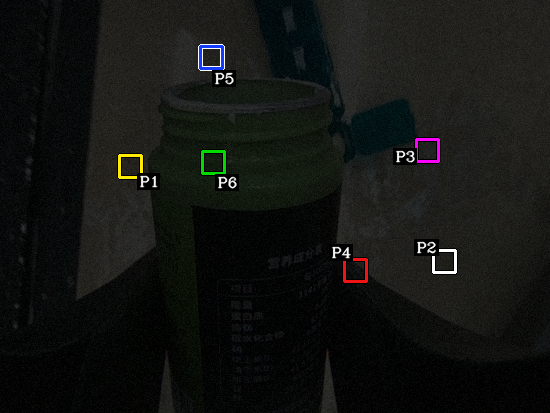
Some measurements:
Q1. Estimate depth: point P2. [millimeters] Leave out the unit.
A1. 311

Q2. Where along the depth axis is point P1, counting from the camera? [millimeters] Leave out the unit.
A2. 312

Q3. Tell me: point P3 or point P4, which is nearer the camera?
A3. point P4

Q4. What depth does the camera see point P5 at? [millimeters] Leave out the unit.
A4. 313

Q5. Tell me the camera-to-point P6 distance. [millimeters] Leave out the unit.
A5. 91

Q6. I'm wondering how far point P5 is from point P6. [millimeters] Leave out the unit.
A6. 246

